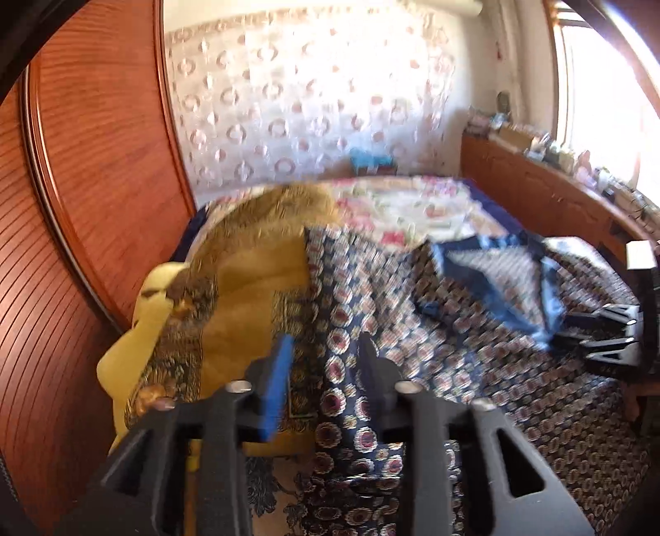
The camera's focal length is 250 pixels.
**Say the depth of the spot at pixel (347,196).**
3.8 ft

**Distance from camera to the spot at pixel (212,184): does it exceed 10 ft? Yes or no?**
no

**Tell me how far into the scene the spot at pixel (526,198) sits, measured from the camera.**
4.1 ft

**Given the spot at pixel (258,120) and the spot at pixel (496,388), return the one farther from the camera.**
the spot at pixel (258,120)

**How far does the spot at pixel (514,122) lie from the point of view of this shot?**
4.4 ft

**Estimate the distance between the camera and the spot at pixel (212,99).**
4.6 ft

